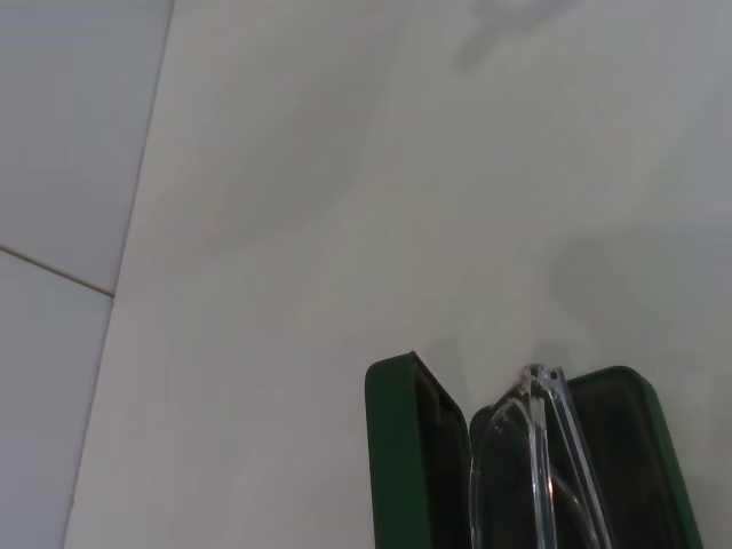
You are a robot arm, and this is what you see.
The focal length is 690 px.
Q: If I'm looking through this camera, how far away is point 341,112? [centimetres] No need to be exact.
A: 41 centimetres.
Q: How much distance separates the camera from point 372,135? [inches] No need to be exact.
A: 15 inches.
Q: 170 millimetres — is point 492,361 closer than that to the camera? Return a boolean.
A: False
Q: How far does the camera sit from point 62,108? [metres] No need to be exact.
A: 0.50 metres.
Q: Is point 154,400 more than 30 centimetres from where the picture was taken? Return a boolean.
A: True
